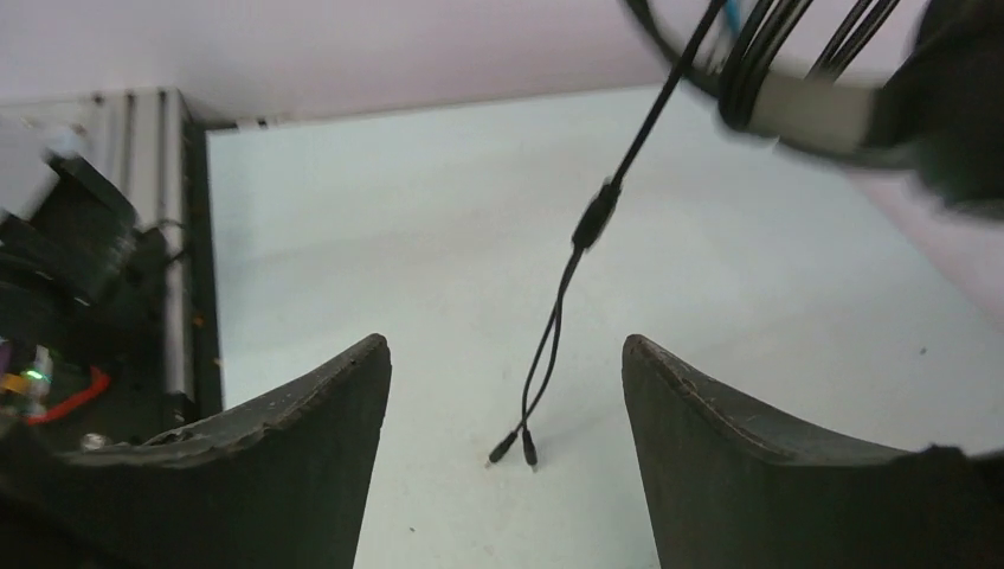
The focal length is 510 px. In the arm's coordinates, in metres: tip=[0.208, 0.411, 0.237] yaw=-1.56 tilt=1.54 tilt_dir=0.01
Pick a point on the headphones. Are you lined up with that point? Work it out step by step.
Headphones: pixel (918, 123)
Going straight down, the gripper lands at: (463, 529)
Gap right in the image ~ 0.098 m
Gap up in the image ~ 0.034 m
Image right, in the arm's axes = (cos(yaw), sin(yaw)) = (cos(-1.56), sin(-1.56)) = (0.011, -1.000)
Image up, in the arm's axes = (-sin(yaw), cos(yaw)) = (1.000, 0.011)
Move = gap right * image right + gap up * image up = 0.098 * (0.011, -1.000) + 0.034 * (1.000, 0.011) = (0.035, -0.098) m
Target = tip + move = (0.208, 0.411) + (0.035, -0.098) = (0.243, 0.313) m
Length of the move = sqrt(0.035**2 + (-0.098)**2) = 0.104 m
Lined up (within 0.02 m)? 0.104 >= 0.02, so no
